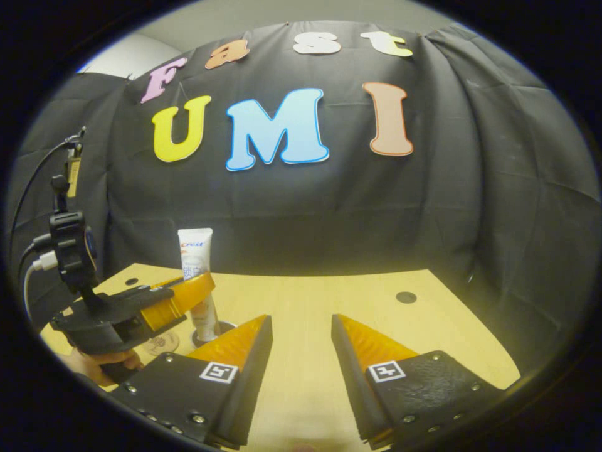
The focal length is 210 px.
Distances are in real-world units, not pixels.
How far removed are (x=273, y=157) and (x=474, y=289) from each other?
0.897m

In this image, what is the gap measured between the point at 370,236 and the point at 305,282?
0.852ft

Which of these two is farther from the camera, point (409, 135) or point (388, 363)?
point (409, 135)

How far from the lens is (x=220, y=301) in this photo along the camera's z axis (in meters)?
0.448

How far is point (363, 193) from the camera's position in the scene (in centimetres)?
58.0

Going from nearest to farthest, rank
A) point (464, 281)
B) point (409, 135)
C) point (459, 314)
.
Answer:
point (459, 314) → point (409, 135) → point (464, 281)

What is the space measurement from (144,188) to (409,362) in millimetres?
1016

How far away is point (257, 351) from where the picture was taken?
87mm

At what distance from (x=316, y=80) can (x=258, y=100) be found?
0.215 m

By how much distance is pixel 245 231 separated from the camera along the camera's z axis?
67.5 cm

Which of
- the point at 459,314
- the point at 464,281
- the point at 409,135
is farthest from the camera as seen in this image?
the point at 464,281

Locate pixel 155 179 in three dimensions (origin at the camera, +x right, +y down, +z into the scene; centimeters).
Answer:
(-62.1, -22.8, 68.0)

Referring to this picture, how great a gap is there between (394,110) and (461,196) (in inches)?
14.98

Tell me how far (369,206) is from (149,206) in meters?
0.887

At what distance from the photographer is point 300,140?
56.6cm

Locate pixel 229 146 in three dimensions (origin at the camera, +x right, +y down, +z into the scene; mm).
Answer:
(-250, -313, 623)

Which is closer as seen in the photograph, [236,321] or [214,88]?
[236,321]

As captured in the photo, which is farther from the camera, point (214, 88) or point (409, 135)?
point (214, 88)

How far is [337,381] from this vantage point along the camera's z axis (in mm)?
216

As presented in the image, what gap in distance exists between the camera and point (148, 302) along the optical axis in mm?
150

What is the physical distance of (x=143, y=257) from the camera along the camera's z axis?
0.743m

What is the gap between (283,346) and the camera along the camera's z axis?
0.305 meters

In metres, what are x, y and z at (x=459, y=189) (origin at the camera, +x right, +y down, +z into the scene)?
(0.517, -0.142, 0.503)
